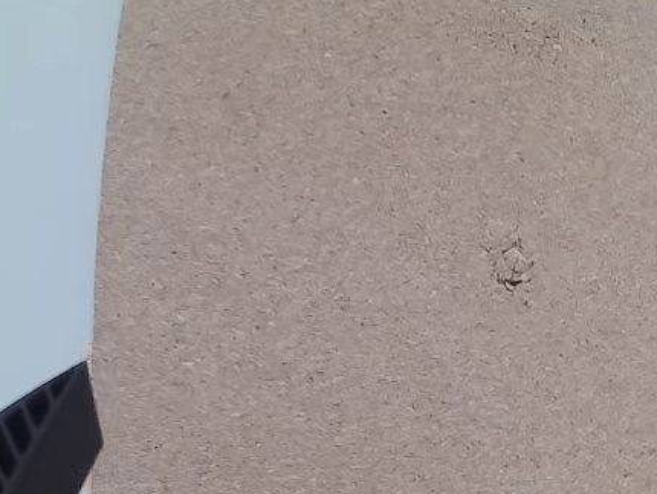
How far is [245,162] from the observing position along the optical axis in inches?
9.52

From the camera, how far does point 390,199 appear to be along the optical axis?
240mm

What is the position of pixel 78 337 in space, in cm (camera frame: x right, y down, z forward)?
(-7.4, 2.5, 23.7)

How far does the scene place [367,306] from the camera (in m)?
0.237

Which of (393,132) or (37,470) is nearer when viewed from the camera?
(37,470)

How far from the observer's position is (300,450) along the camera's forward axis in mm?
232

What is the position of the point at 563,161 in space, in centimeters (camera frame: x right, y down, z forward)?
(6.9, -2.6, 24.2)

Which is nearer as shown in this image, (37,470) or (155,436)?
(37,470)

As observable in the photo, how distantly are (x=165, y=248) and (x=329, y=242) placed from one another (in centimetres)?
4.7

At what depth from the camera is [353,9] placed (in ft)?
0.811

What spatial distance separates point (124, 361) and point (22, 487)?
0.136m

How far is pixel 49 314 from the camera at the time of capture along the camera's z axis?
0.780ft

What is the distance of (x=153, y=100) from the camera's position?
0.244 m

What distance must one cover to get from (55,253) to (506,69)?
14.6cm

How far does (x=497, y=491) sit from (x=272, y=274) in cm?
8.9

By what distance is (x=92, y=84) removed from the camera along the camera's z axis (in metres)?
0.246

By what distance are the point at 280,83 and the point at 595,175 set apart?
97 millimetres

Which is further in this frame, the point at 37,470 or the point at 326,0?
the point at 326,0

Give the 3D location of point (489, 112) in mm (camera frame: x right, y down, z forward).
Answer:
(47, -40, 244)

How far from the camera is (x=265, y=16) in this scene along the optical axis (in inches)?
9.72

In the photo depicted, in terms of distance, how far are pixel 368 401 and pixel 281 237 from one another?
52mm
